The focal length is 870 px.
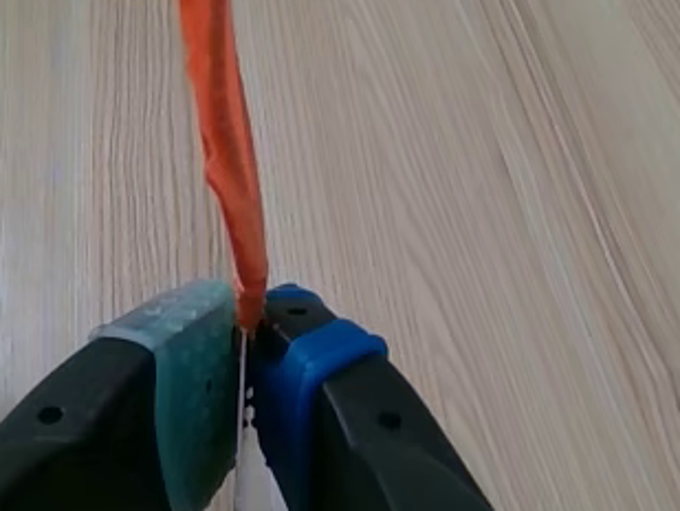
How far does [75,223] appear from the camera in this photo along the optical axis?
465mm

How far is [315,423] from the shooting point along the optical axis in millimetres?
100

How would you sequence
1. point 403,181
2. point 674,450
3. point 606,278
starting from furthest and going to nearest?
point 403,181 > point 606,278 > point 674,450

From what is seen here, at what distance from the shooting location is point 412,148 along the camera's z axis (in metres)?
0.490

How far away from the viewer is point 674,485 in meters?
0.368

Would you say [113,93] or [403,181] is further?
[113,93]

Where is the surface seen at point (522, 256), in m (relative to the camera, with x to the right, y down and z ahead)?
(0.093, 0.001, 0.443)

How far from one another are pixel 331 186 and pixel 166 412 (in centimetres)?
38.0

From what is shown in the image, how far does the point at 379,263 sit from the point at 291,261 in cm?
4.6

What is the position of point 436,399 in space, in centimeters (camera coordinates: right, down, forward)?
(4.5, 6.7, 39.9)

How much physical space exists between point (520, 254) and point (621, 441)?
109 millimetres

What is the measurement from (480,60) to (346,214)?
0.457 ft

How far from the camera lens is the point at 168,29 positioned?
548mm

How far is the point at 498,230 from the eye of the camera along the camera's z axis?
1.488 ft

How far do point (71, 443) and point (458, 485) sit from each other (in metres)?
0.037

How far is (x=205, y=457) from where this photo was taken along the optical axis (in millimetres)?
114

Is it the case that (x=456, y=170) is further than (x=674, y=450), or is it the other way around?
(x=456, y=170)

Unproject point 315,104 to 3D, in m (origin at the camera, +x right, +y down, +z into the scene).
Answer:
(-0.014, -0.088, 0.510)

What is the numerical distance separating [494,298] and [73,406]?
358mm

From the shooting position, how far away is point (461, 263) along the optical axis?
1.455 feet

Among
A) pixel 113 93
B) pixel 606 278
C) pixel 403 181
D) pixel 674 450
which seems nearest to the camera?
pixel 674 450

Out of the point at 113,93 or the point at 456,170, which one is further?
the point at 113,93

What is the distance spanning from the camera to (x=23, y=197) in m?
0.476
